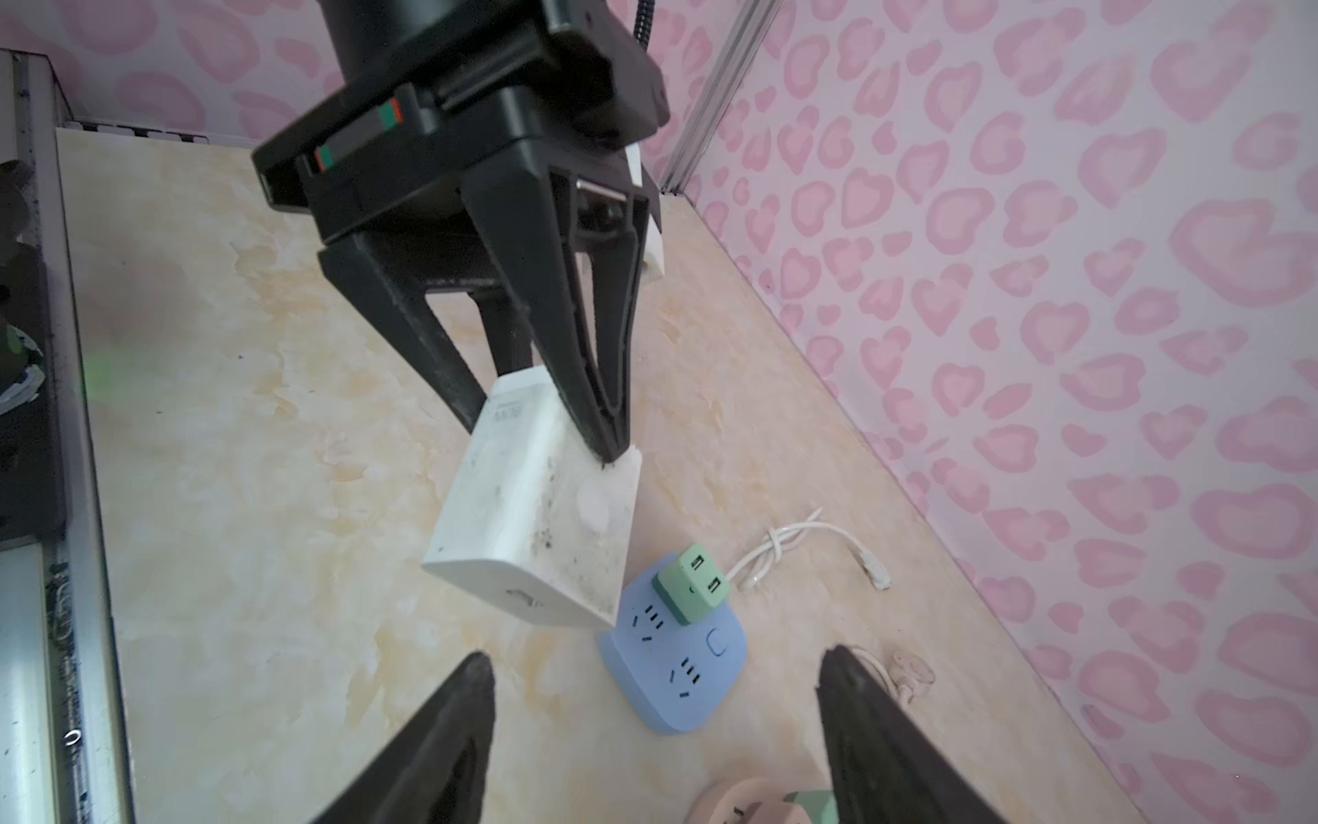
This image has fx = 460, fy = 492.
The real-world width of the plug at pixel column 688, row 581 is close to 5cm.
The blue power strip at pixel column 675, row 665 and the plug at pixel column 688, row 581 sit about 6cm from each other.
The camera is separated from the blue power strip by 32cm.
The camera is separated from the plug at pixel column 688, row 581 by 32cm.
